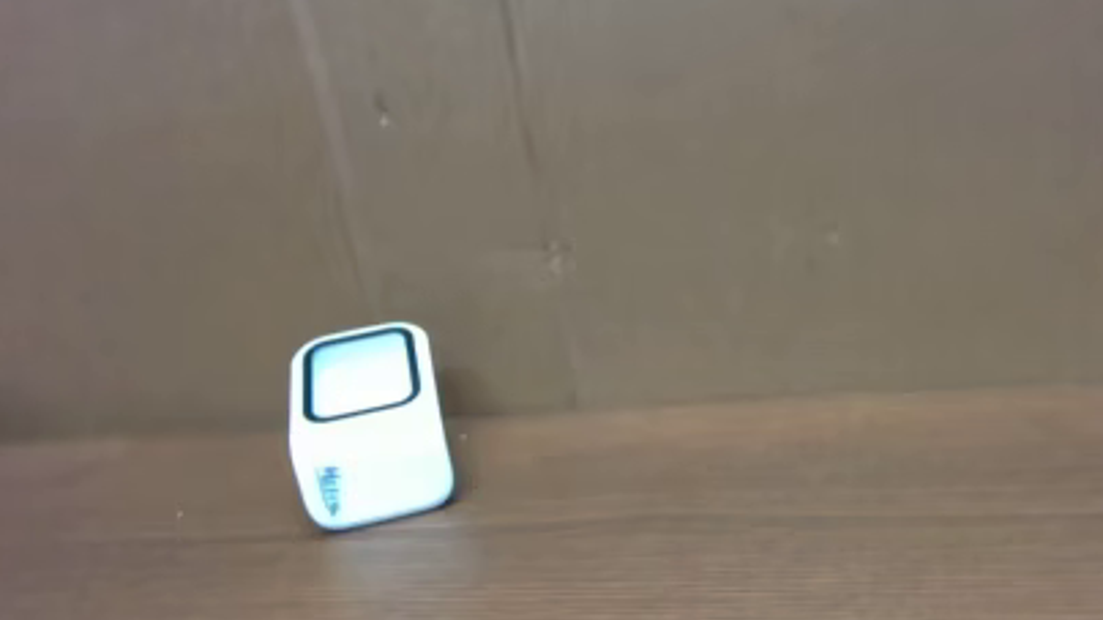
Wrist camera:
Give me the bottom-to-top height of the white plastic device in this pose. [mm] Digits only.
86
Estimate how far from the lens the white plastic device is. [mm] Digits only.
523
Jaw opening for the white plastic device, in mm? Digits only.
87
